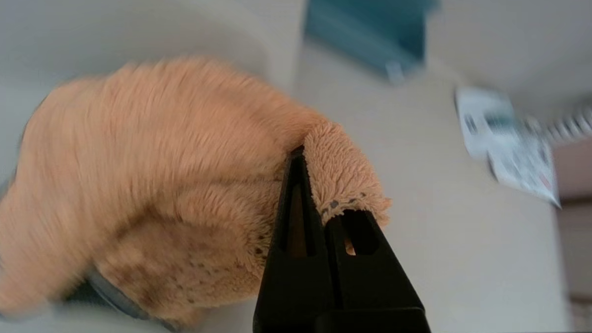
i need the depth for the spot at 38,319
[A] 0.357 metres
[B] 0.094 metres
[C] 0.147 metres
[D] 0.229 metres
C
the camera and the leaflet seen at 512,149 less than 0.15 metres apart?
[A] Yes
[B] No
B
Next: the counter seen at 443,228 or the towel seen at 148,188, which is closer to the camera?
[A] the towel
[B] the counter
A
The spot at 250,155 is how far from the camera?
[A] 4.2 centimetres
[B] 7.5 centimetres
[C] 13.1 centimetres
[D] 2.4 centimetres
C
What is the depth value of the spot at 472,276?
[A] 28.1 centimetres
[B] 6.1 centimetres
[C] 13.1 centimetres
A
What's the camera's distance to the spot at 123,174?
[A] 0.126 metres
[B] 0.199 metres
A
